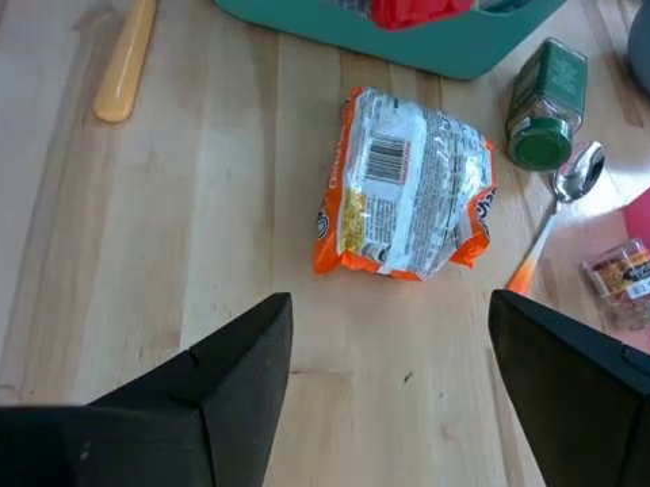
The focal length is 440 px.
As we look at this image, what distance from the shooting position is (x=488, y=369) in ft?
0.861

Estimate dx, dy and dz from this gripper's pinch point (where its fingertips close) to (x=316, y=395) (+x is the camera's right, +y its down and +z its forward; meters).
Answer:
(-0.023, 0.063, 0.126)

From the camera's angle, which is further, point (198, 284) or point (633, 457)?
point (198, 284)

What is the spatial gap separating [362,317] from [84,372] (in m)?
0.141

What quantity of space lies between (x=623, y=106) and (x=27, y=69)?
48.2 cm

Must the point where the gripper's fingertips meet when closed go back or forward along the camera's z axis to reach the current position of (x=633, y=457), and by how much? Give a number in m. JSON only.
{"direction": "back", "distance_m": 0.047}

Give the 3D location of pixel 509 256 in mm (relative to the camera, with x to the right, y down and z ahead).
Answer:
(130, 9, 299)

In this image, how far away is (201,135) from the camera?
0.278m

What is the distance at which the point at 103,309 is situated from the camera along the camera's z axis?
22.7 cm

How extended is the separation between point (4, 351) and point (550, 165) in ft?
1.155

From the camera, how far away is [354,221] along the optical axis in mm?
243

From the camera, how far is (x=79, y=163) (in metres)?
0.253

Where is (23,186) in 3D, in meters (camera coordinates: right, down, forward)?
(-0.156, -0.030, 0.241)

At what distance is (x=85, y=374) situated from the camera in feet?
0.702

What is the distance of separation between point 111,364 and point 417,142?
203mm

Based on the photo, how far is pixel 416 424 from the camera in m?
0.240

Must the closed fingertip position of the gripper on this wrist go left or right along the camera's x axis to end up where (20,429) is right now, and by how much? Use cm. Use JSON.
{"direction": "left", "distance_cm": 4.4}

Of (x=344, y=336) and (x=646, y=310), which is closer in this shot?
(x=344, y=336)

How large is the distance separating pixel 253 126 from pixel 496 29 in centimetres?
18.2

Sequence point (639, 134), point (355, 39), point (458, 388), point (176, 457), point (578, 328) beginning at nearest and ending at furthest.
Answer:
point (176, 457)
point (578, 328)
point (458, 388)
point (355, 39)
point (639, 134)

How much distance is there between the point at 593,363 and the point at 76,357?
0.723 feet

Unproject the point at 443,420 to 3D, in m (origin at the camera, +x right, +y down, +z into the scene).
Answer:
(0.067, 0.100, 0.244)

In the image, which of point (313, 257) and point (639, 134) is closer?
point (313, 257)

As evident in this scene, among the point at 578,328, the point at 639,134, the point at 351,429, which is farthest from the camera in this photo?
the point at 639,134

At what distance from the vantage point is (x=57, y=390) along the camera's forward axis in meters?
0.209

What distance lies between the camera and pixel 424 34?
305 mm

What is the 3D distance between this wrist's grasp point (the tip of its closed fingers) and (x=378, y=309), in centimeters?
15.5
